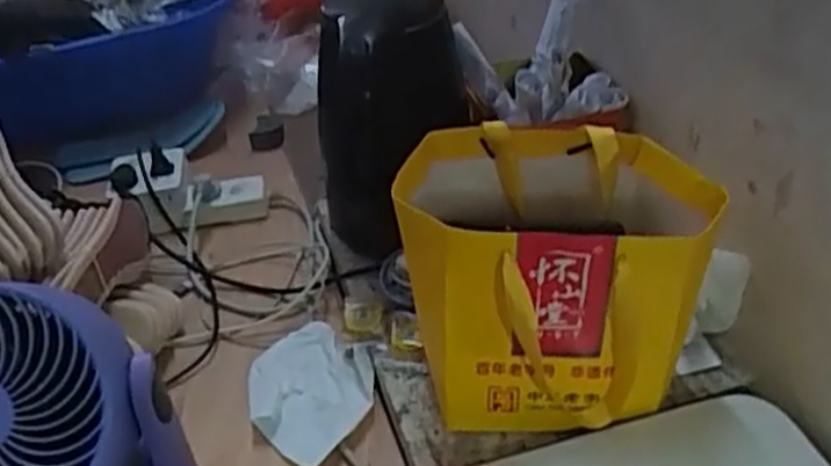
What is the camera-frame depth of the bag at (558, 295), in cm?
68.0
